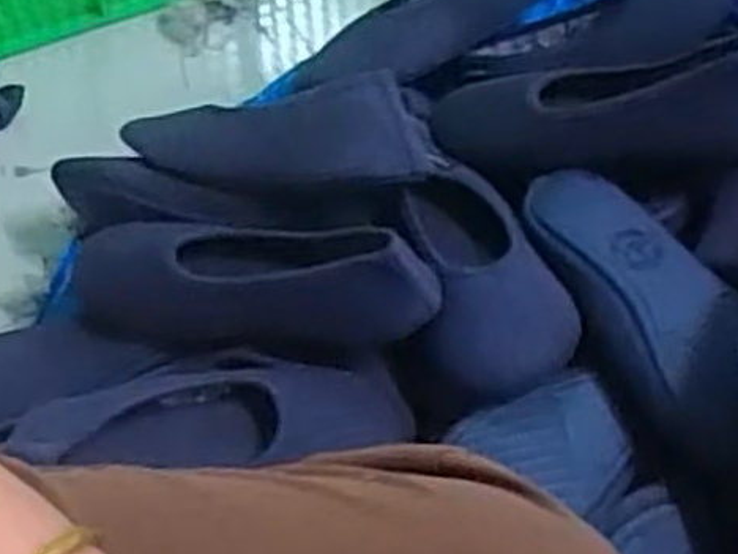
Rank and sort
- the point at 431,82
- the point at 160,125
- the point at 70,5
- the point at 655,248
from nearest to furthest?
the point at 655,248, the point at 160,125, the point at 431,82, the point at 70,5

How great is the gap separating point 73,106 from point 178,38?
12.3cm

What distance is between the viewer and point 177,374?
2.550 ft

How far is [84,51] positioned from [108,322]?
1.215 ft

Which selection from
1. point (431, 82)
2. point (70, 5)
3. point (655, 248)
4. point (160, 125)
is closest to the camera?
point (655, 248)

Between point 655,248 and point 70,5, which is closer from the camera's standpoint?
point 655,248

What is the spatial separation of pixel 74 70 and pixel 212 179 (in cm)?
30.1

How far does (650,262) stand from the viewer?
764 mm

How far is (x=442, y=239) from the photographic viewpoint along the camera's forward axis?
834 millimetres

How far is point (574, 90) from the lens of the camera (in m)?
0.843

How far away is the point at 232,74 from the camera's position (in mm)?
1088

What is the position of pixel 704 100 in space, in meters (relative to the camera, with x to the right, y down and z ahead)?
(0.220, -0.116, 0.772)

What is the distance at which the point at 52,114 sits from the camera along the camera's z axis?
1.047 m

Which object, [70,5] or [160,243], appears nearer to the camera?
[160,243]

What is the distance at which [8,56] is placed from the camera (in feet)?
3.530

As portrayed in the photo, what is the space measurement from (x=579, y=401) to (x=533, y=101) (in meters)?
0.227

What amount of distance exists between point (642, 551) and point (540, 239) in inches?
8.62

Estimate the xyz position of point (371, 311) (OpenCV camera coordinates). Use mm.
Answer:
(1, 23, 757)

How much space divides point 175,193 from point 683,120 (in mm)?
363

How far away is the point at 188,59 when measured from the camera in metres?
1.086

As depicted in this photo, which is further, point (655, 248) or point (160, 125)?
point (160, 125)

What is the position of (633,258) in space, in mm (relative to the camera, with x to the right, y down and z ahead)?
(174, -12, 766)

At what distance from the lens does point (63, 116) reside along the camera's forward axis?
104.8cm
